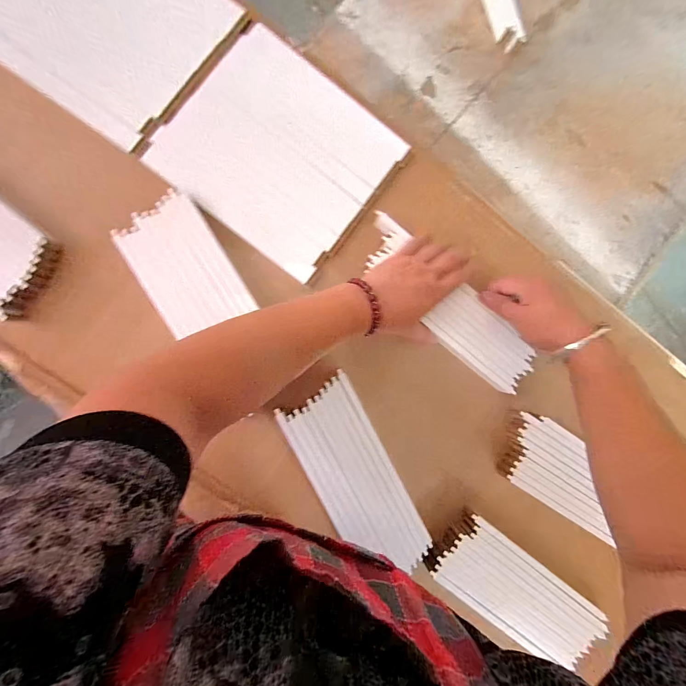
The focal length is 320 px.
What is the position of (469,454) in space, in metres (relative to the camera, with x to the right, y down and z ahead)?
(0.168, 0.148, 0.427)

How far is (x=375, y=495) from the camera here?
38.4 cm

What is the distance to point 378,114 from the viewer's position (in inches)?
16.22

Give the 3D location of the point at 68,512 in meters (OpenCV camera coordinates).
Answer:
(-0.119, 0.073, 0.139)

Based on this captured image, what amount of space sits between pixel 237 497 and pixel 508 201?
1.695 feet

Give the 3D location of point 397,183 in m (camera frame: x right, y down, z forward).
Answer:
(0.069, -0.204, 0.409)

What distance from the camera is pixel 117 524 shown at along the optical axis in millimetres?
149

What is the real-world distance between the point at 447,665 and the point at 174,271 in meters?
0.398

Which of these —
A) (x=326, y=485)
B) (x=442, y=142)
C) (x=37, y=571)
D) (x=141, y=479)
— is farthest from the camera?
(x=442, y=142)

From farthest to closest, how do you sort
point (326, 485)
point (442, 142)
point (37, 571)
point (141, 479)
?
point (442, 142), point (326, 485), point (141, 479), point (37, 571)

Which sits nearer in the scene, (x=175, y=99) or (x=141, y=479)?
(x=141, y=479)

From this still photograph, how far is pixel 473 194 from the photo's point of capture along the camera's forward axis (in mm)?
424

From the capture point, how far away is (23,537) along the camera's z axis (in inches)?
4.90

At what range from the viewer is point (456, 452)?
1.390 ft

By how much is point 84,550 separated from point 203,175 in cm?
37.0

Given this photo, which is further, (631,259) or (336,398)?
(631,259)

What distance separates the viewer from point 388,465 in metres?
0.385

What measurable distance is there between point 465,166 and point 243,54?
1.009ft

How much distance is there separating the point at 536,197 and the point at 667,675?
1.558 feet

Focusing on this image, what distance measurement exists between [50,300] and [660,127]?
828mm

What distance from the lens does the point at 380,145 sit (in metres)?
0.400

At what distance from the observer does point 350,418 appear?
1.244 feet

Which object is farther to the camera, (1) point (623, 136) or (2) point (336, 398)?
(1) point (623, 136)
